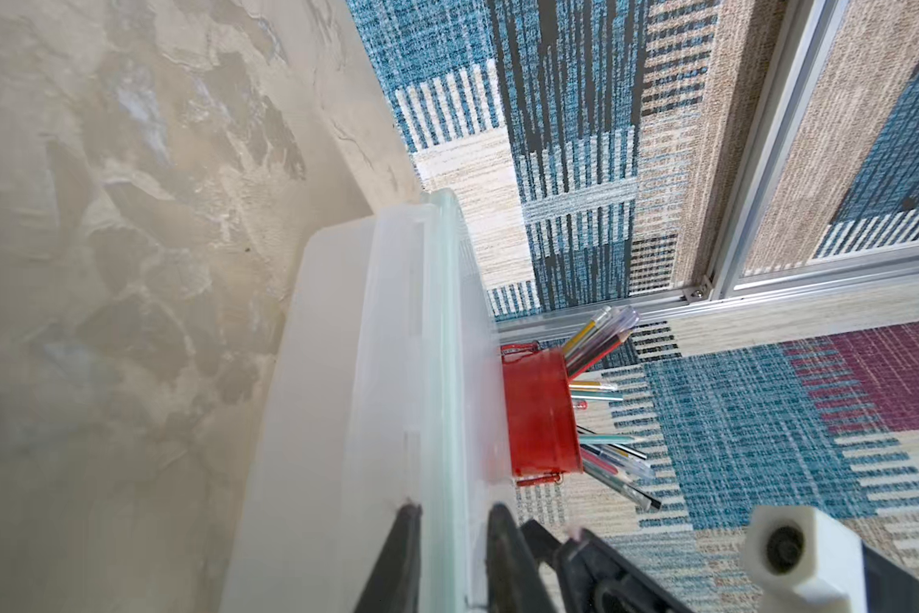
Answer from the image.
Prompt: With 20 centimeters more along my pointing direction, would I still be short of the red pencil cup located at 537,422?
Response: nope

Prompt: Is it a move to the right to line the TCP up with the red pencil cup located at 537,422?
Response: yep

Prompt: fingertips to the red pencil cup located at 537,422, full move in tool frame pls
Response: right by 5.8 centimeters, down by 12.5 centimeters, forward by 16.1 centimeters

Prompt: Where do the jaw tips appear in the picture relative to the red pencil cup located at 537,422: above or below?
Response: below

